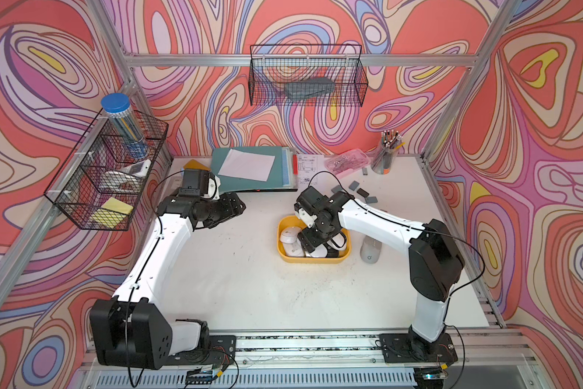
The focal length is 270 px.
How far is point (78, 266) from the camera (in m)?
0.733
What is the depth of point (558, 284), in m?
0.664
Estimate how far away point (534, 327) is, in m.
0.731
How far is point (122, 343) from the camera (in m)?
0.421
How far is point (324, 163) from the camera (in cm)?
119.8
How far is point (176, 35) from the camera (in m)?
0.871
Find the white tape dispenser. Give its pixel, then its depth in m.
(127, 178), 0.718 m
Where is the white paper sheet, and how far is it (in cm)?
(241, 164), 116.6 cm
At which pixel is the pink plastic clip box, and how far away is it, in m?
(343, 163), 1.195 m
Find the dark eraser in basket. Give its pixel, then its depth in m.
(296, 90), 0.904 m
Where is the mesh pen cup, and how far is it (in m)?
(382, 163), 1.145 m
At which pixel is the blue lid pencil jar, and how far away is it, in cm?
(121, 115), 72.4 cm
